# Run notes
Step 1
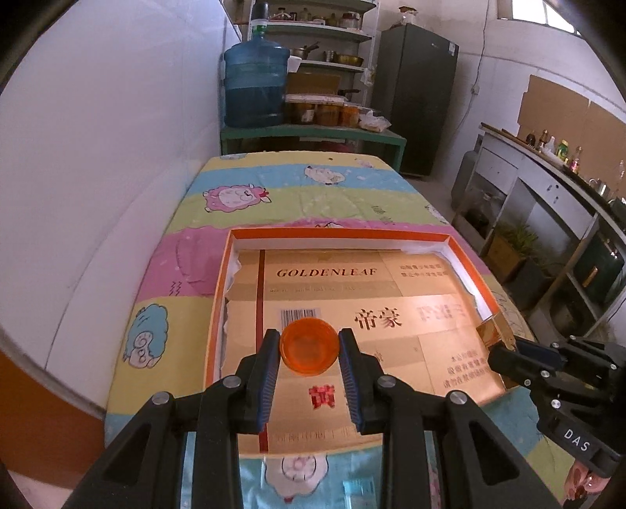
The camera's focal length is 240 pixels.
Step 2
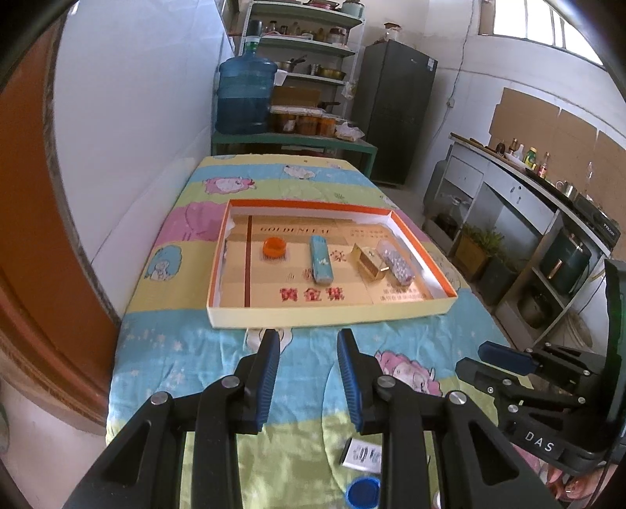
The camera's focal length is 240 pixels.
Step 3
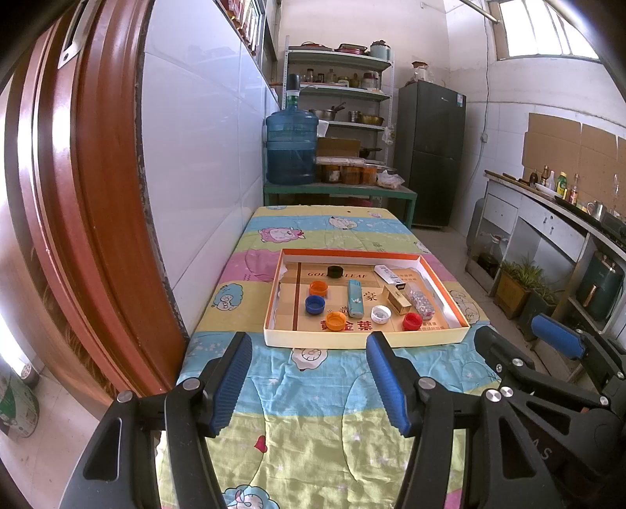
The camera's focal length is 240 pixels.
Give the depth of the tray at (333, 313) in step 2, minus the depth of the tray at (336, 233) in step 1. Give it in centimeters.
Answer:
-5.0 centimeters.
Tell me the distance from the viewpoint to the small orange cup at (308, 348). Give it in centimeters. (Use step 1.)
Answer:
About 11.5 centimeters.
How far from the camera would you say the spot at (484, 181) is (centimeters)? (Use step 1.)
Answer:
About 112.4 centimeters.
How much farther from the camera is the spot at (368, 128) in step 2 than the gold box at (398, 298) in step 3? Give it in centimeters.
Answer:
142.6 centimeters.
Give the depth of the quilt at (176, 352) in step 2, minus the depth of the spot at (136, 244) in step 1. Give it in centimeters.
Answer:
-4.5 centimeters.
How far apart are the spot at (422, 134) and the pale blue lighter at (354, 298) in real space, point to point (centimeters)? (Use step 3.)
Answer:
About 207.5 centimeters.
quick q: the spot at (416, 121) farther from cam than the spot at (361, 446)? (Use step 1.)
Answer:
Yep.
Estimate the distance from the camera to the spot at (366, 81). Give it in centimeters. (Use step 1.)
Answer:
About 147.0 centimeters.
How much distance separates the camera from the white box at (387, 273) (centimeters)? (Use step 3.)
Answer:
About 45.2 centimeters.
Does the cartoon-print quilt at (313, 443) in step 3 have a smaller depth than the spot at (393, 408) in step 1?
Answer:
Nope.
